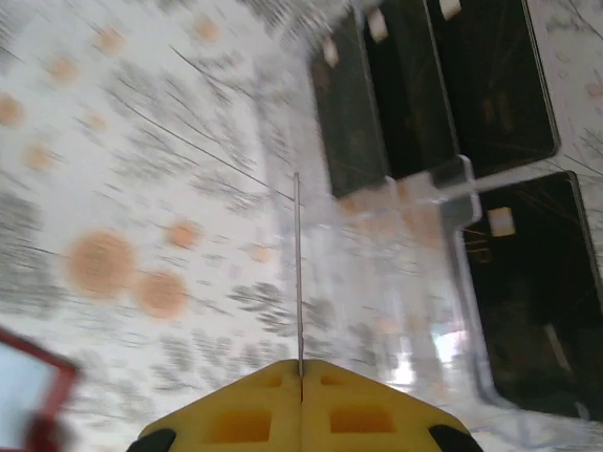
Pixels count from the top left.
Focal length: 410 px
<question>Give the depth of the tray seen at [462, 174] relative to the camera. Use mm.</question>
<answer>165</answer>
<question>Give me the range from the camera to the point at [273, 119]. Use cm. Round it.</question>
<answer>26</answer>
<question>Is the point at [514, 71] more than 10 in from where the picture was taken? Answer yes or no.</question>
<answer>No</answer>
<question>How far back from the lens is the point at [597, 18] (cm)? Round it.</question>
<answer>27</answer>
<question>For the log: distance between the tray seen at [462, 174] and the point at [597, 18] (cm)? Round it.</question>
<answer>21</answer>
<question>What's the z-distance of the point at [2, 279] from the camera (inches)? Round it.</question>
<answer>10</answer>
